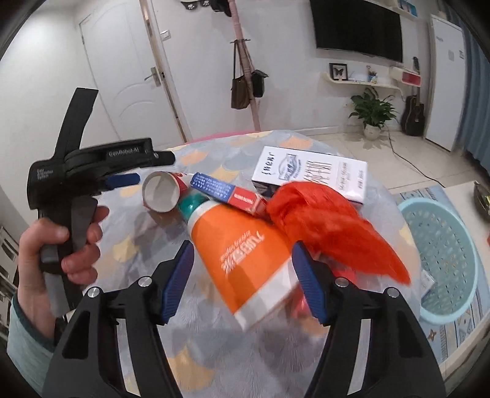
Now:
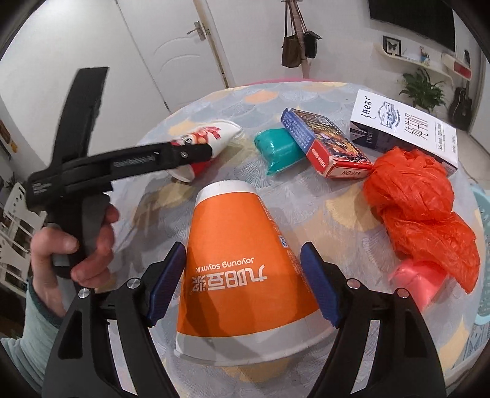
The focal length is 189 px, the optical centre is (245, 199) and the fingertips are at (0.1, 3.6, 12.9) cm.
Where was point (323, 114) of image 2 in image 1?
[241, 170]
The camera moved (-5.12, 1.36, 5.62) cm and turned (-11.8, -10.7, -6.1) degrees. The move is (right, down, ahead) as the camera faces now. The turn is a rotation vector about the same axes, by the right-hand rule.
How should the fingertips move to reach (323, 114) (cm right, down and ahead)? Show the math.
Same point in image 1: (241, 170)
Lens distortion: too large to triangulate
Estimated depth ≈ 22.4 cm
Right of the camera ≈ 10.8 cm
Down from the camera ≈ -11.6 cm
Offset = (right, down, depth) − fingertips = (10.8, -11.6, 22.4) − (0.1, 3.6, 12.9) = (10.7, -15.2, 9.5) cm
Between the fingers? no
